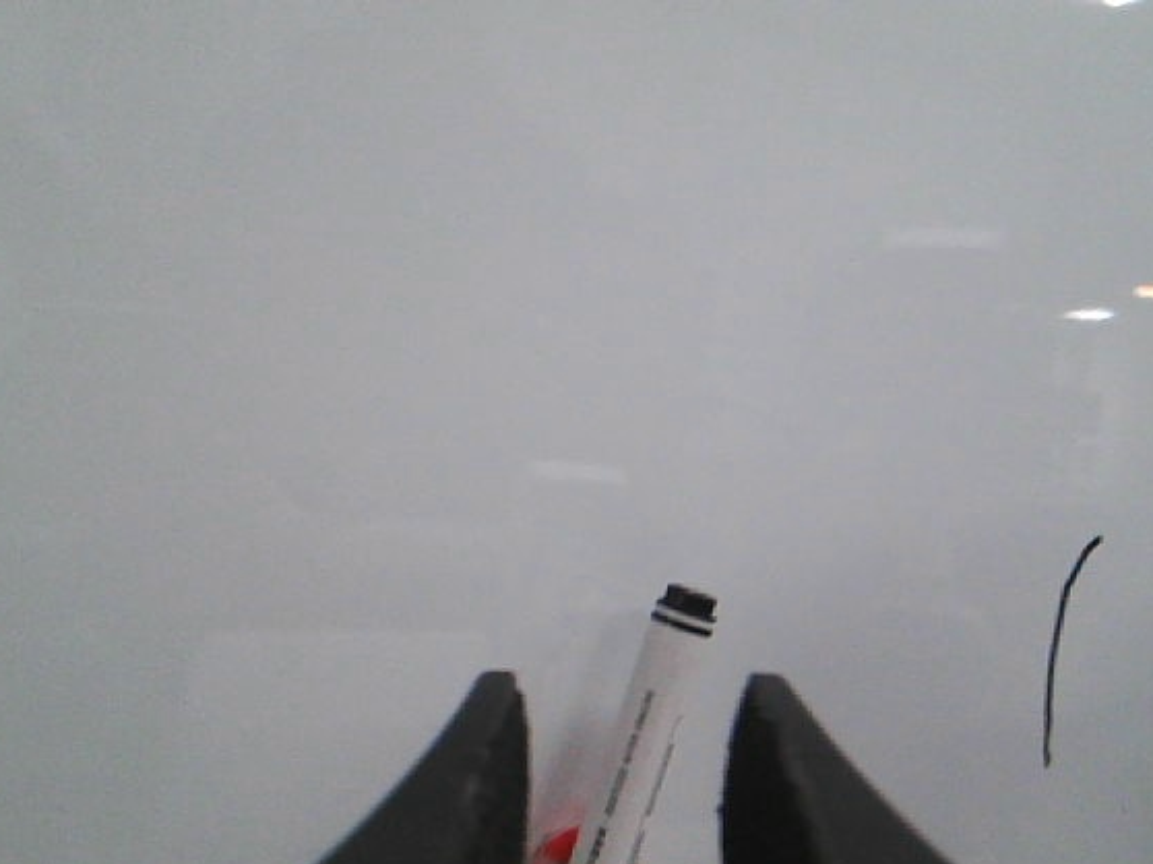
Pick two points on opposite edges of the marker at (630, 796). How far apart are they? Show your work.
Real size: about 1.3 cm
Opposite edges: (600, 786), (654, 805)
Apparent size = sqrt((654 - 600)^2 + (805 - 786)^2) = 57 px
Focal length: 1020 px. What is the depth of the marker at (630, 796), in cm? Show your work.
Depth = focal length * real size / apparent size = 1020 * 1.3 / 57 = 23.3 cm
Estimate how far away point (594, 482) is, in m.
0.247
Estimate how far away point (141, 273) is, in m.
0.199
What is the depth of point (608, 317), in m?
0.244
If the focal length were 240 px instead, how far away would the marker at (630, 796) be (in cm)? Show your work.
Depth = focal length * real size / apparent size = 240 * 1.3 / 57 = 5.5 cm
